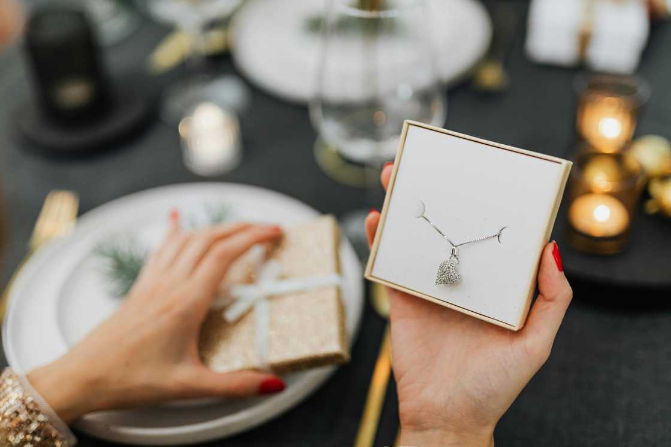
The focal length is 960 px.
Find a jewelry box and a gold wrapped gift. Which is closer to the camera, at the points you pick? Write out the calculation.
Jewelry box: pixel (466, 223), depth: about 47.5 cm
Gold wrapped gift: pixel (288, 312), depth: about 55.5 cm
Comparison: 47.5 < 55.5
Answer: jewelry box
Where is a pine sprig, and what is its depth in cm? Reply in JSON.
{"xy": [137, 255], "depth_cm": 61.9}
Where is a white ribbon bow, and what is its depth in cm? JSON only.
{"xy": [261, 297], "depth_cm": 56.7}
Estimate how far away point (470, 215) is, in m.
0.47
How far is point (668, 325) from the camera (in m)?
0.59
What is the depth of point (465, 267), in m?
0.48
